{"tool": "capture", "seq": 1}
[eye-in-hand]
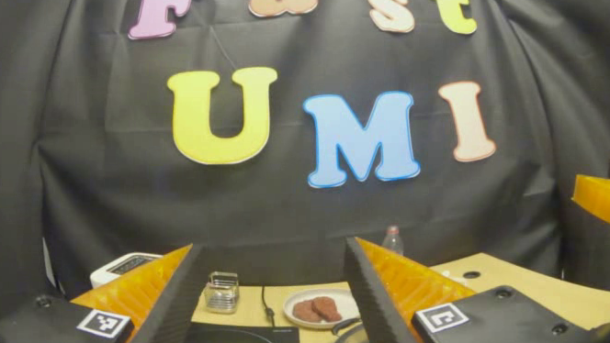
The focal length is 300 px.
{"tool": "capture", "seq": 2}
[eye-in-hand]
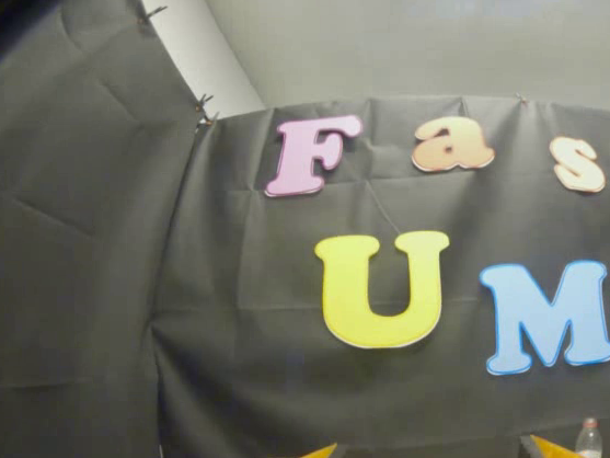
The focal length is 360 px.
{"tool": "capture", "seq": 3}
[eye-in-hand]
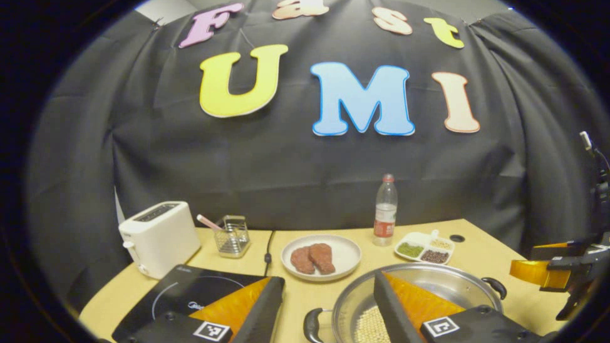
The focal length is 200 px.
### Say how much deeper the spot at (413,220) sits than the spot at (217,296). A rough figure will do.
39 cm

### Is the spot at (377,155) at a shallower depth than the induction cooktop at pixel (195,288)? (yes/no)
no

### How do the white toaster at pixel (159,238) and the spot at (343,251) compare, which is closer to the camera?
the white toaster at pixel (159,238)

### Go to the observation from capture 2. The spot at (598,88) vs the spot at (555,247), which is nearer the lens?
the spot at (555,247)

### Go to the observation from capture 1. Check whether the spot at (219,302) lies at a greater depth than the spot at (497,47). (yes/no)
no

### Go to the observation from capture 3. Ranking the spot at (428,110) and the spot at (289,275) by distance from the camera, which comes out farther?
the spot at (428,110)

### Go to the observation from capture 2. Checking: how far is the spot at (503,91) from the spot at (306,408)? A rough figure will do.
273 cm

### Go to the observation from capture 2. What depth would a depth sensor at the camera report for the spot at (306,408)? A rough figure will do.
82 cm

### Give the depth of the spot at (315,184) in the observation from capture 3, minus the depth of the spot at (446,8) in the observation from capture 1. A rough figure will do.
-32 cm

